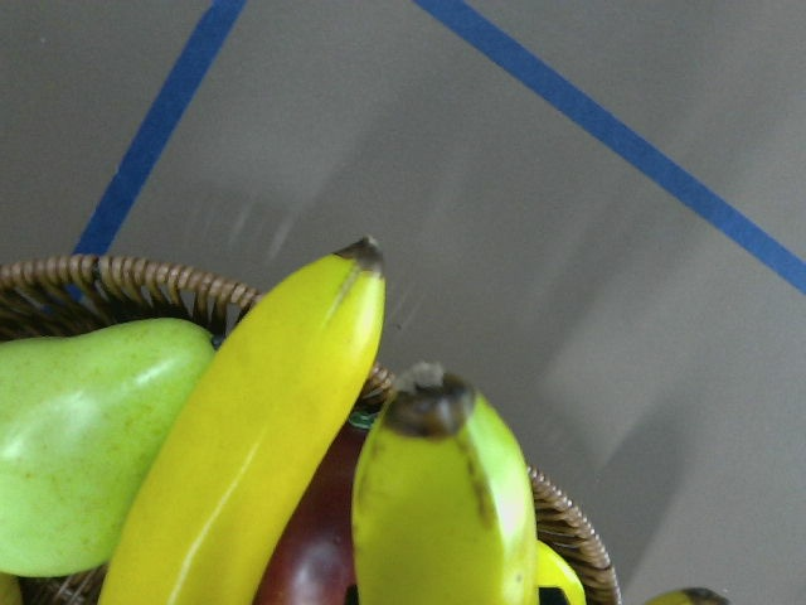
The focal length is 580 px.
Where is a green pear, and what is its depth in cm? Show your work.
Pixel: (91, 402)
Endpoints: (107, 328), (107, 560)
Apparent span = 560 - 328 = 232 px
Actual span: about 6.6 cm
Distance = focal length * actual span / apparent span = 580 * 6.6 / 232 = 16.5 cm
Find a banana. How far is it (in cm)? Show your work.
Pixel: (261, 416)
Endpoints: (190, 397), (317, 463)
Apparent span = sqrt((317 - 190)^2 + (463 - 397)^2) = 143 px
Actual span: about 3.7 cm
Distance = focal length * actual span / apparent span = 580 * 3.7 / 143 = 15.0 cm
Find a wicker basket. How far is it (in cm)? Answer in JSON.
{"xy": [119, 289], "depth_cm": 17.5}
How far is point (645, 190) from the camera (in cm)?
23.1
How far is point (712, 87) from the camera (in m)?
0.224
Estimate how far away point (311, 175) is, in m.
0.214
